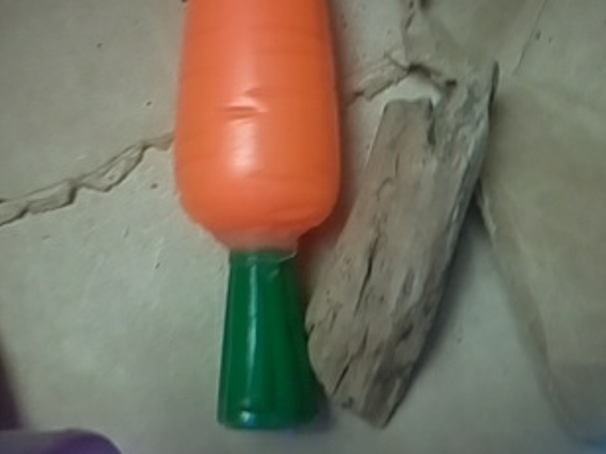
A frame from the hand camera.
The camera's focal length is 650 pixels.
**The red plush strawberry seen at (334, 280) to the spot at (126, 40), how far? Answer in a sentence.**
The camera can't see the red plush strawberry from here.

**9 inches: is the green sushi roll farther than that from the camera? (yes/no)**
I can't find the green sushi roll in this picture.

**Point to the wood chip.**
(400, 256)

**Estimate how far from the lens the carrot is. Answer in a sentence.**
The carrot is at a depth of 4.3 inches.

